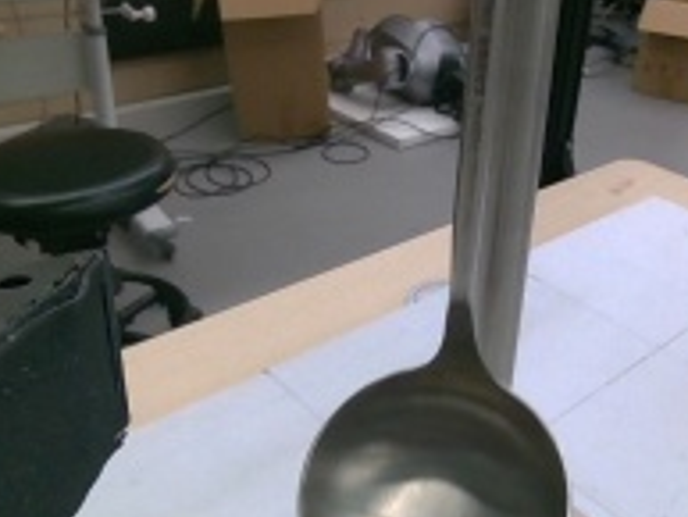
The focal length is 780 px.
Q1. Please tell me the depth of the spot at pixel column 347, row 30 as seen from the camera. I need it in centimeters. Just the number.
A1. 295.9

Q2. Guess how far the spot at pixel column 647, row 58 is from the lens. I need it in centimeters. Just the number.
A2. 289.7

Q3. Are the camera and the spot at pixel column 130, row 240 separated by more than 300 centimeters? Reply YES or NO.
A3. NO

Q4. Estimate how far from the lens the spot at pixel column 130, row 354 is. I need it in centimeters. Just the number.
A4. 48.4

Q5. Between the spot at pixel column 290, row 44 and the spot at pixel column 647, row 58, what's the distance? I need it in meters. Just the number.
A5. 1.471

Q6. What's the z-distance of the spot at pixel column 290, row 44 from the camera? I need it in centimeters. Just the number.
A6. 229.5

